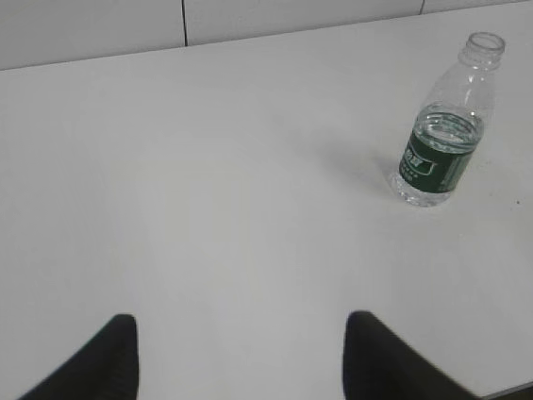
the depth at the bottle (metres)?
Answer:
Somewhere near 0.42 m.
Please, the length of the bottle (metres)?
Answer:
Best guess, 0.17 m.
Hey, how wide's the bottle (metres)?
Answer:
It's about 0.06 m across.
